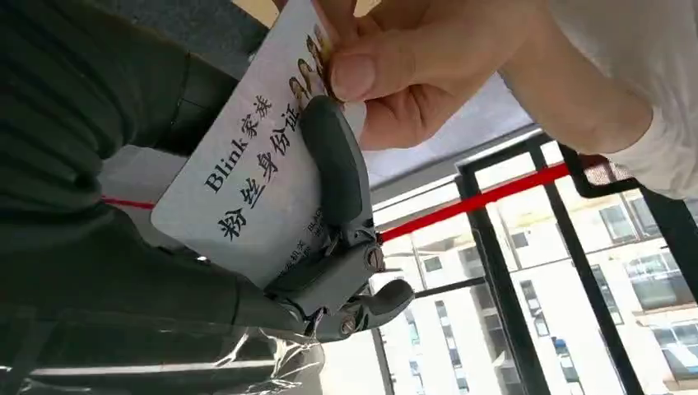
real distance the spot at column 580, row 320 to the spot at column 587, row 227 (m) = 0.76
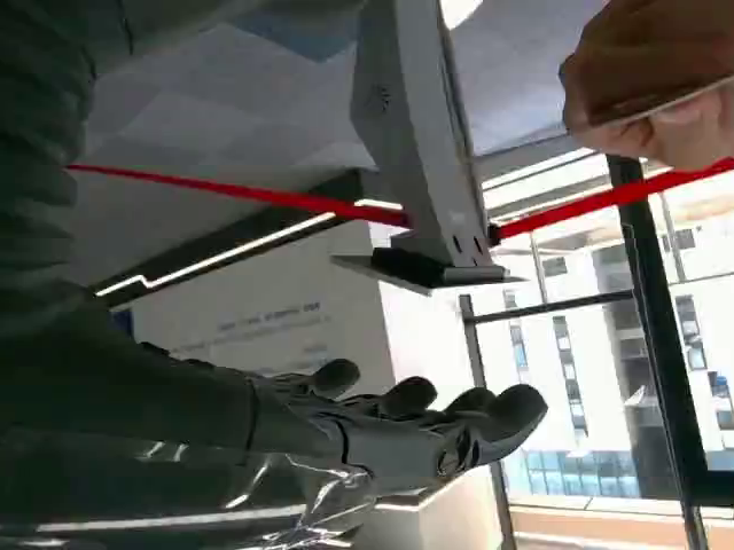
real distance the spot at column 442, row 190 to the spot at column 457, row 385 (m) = 2.50
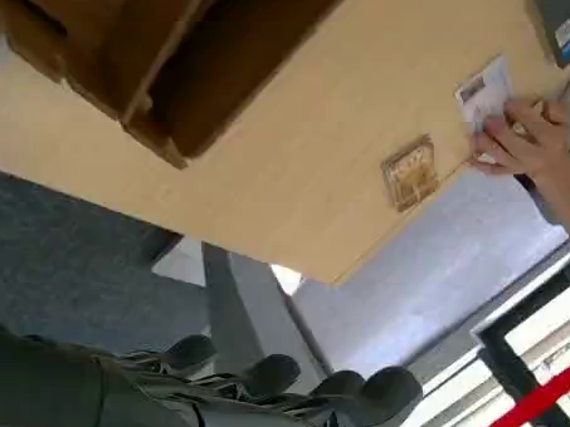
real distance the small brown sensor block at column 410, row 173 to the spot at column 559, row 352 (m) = 3.34
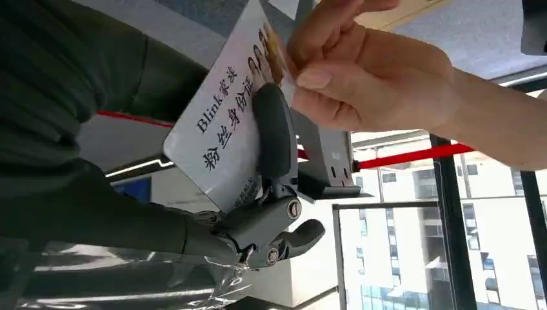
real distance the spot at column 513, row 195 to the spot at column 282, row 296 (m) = 2.45
